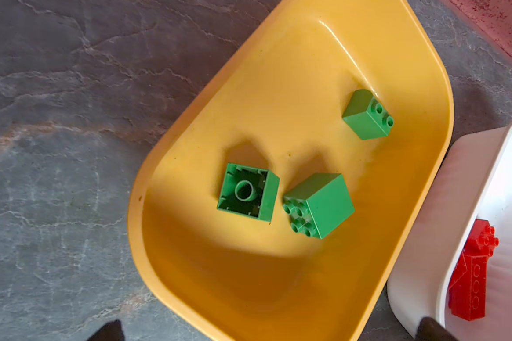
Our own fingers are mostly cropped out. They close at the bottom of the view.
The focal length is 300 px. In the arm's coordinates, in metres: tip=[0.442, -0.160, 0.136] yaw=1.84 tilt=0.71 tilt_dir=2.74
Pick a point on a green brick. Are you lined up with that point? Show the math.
Green brick: at (317, 203)
Going straight down, the gripper lands at: (184, 262)
Offset right in the image ≈ 0.088 m
Offset up in the image ≈ 0.035 m
Image right, in the arm's axes = (cos(yaw), sin(yaw)) = (cos(1.84), sin(1.84)) = (-0.266, 0.964)
Image up, in the arm's axes = (-sin(yaw), cos(yaw)) = (-0.964, -0.266)
Move = offset right × image right + offset up × image up = 0.088 × (-0.266, 0.964) + 0.035 × (-0.964, -0.266) = (-0.057, 0.076) m
Goal = tip + move = (0.442, -0.160) + (-0.057, 0.076) = (0.385, -0.084) m
Distance to move = √((-0.057)² + 0.076²) = 0.095 m
Lined up (within 0.02 m)? 0.095 ≥ 0.02, so no
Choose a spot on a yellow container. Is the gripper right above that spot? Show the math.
Yellow container: at (279, 292)
Going straight down, the gripper lands at: (184, 262)
Offset right in the image ≈ 0.074 m
Offset up in the image ≈ -0.031 m
Image right, in the arm's axes = (cos(yaw), sin(yaw)) = (cos(1.84), sin(1.84)) = (-0.266, 0.964)
Image up, in the arm's axes = (-sin(yaw), cos(yaw)) = (-0.964, -0.266)
Move = offset right × image right + offset up × image up = 0.074 × (-0.266, 0.964) + (-0.031) × (-0.964, -0.266) = (0.010, 0.080) m
Goal = tip + move = (0.442, -0.160) + (0.010, 0.080) = (0.452, -0.080) m
Distance to move = √(0.010² + 0.080²) = 0.081 m
Lined up (within 0.02 m)? 0.081 ≥ 0.02, so no
